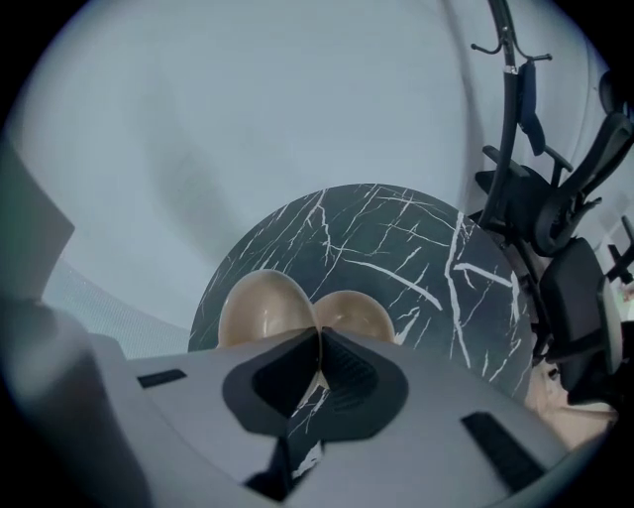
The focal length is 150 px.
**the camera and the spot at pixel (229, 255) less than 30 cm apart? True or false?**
False

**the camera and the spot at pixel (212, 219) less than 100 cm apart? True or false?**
True

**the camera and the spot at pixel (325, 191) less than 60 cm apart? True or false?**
True

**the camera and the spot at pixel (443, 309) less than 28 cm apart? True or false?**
True

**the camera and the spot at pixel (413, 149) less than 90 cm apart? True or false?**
True

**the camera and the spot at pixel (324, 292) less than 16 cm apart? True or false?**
False

